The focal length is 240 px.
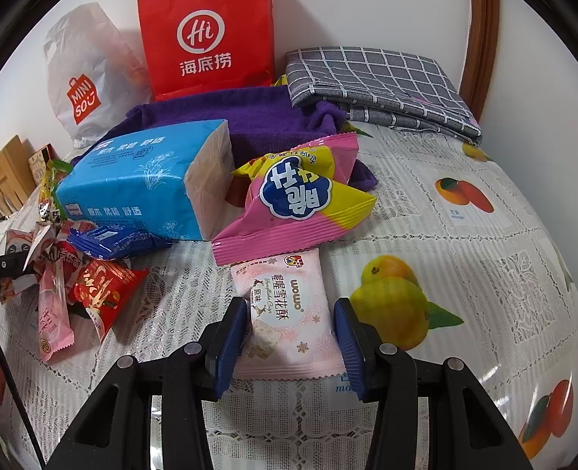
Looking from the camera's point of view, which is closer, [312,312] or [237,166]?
[312,312]

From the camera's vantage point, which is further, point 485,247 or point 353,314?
point 485,247

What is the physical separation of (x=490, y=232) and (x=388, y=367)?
18.7 centimetres

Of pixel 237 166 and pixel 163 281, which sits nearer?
pixel 163 281

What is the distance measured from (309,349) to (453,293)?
0.338ft

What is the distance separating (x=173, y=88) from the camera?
1.075 ft

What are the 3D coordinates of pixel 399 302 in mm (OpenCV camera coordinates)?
(64, 39, 122)

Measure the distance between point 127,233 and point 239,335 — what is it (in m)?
0.100

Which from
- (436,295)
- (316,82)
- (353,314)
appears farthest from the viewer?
(316,82)

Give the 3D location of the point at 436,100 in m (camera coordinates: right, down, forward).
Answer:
(0.264, -0.246, 0.310)

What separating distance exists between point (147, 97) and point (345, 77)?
1.226 ft

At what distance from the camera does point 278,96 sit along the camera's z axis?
0.325m

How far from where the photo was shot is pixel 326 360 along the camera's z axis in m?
0.094

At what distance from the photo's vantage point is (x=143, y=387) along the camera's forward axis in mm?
54

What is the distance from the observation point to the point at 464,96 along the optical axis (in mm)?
378

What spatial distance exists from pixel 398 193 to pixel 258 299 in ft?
0.504

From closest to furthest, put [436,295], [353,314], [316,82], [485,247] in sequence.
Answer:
[353,314]
[436,295]
[485,247]
[316,82]

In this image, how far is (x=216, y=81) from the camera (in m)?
0.326

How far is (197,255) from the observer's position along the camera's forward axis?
0.485ft

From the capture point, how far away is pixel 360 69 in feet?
1.113

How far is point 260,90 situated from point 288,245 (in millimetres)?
313

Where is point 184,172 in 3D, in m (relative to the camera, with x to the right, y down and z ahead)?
(-0.059, -0.036, 0.122)

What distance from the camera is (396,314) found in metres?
0.117
